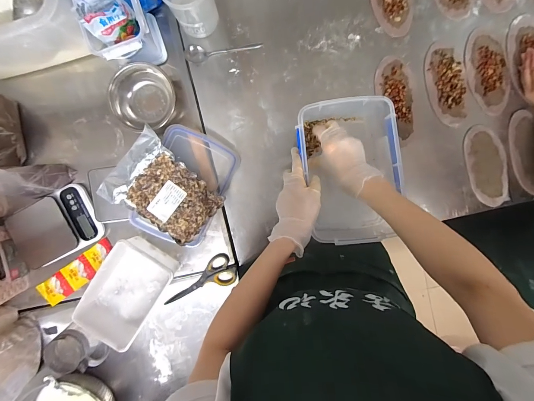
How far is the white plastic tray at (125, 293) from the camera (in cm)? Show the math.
Opposite edges: (153, 244), (94, 339)
Real span parallel to the image plane ~ 25.9 cm
Span in pixels = sqrt((153 - 94)**2 + (339 - 244)**2) = 112 px
Focal length ~ 270 px
Depth = focal length * real span / span in pixels = 270 * 25.9 / 112 = 62.4 cm
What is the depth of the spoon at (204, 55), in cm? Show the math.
Opposite edges: (186, 48), (263, 46)
Real span parallel to the image plane ~ 17.1 cm
Span in pixels = sqrt((263 - 186)**2 + (48 - 46)**2) = 77 px
Depth = focal length * real span / span in pixels = 270 * 17.1 / 77 = 60.0 cm
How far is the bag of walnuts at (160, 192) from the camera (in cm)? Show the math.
Opposite edges: (121, 159), (205, 230)
Real span parallel to the image plane ~ 23.8 cm
Span in pixels = sqrt((205 - 121)**2 + (230 - 159)**2) = 110 px
Depth = focal length * real span / span in pixels = 270 * 23.8 / 110 = 58.4 cm
